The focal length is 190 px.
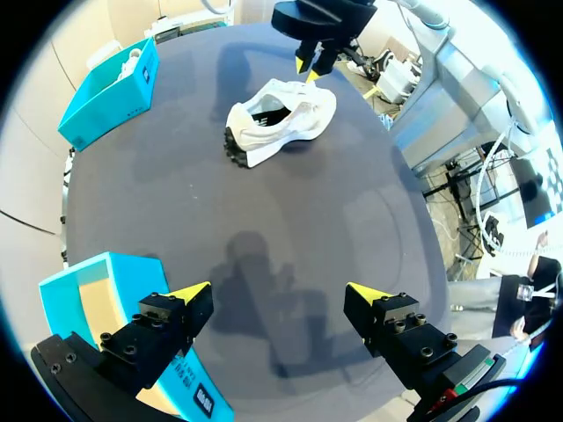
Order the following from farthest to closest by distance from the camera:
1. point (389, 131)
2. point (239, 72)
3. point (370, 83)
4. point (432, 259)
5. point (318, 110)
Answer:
point (370, 83)
point (389, 131)
point (239, 72)
point (432, 259)
point (318, 110)

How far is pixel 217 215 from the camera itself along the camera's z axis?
1.044ft

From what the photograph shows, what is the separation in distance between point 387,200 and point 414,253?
151 mm

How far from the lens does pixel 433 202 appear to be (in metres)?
1.37

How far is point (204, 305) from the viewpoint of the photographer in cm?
9.1

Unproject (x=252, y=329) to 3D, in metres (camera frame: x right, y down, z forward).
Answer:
(-0.048, 0.196, 0.275)

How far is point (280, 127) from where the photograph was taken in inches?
11.44

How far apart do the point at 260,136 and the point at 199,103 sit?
0.830 feet

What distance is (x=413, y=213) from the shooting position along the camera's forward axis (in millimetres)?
385

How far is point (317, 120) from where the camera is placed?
345 millimetres

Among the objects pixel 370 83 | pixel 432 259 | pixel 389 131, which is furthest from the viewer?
pixel 370 83

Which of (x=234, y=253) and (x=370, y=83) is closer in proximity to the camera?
(x=234, y=253)

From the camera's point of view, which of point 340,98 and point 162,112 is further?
point 340,98

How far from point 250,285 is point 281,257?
0.07 m

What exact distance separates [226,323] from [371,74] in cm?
274.3

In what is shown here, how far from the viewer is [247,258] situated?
307 mm

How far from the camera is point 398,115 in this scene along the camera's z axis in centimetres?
68.4

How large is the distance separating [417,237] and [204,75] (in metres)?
0.75

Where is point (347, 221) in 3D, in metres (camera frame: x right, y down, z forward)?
(0.132, 0.013, 0.350)

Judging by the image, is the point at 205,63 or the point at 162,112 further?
the point at 205,63

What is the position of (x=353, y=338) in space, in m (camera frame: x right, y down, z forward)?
(0.146, 0.244, 0.291)

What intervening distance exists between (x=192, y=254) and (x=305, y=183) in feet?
0.82

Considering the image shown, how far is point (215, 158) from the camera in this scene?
347 mm
